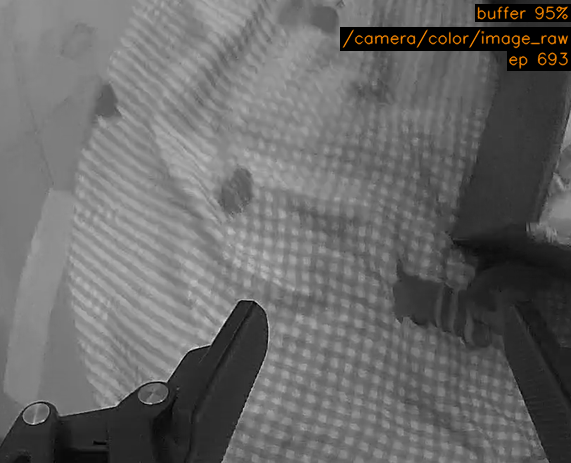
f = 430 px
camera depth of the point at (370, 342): 0.197 meters
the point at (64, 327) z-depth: 0.609 meters
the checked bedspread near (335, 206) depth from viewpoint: 0.216 meters
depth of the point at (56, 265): 0.638 meters
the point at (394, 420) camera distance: 0.182 meters
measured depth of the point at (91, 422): 0.080 meters
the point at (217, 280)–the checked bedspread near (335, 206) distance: 0.070 meters
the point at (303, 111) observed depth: 0.241 meters
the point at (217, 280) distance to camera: 0.217 meters
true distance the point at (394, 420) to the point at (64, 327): 0.589 meters
